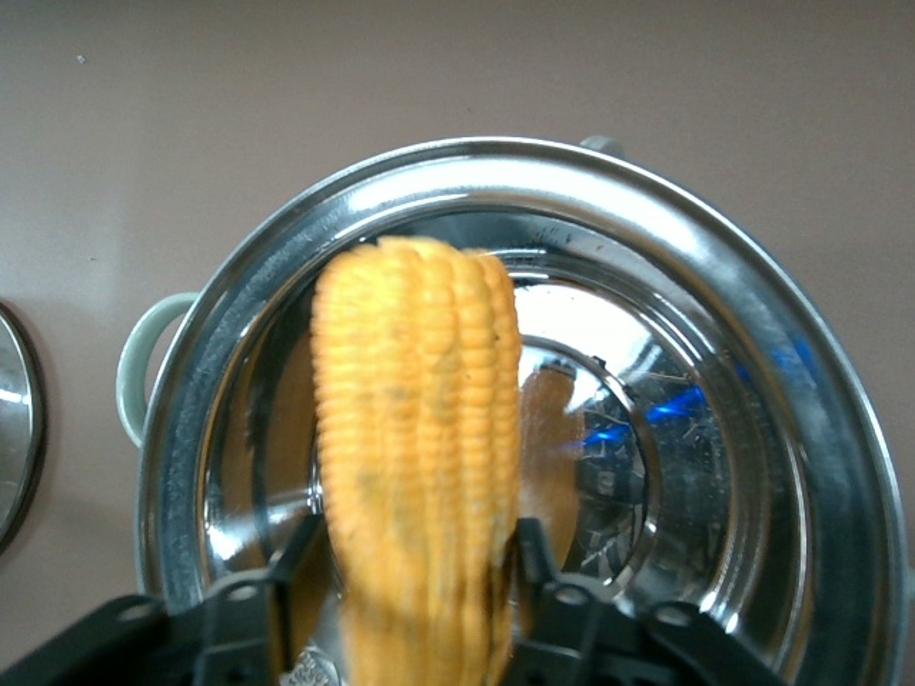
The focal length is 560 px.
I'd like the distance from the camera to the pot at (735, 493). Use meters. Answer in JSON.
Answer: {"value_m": 0.194}
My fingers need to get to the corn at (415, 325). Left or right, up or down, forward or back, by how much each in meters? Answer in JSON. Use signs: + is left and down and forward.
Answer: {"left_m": 0.001, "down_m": -0.067, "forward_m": -0.013}
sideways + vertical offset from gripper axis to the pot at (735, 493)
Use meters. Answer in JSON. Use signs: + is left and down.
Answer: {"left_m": -0.108, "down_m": -0.004}
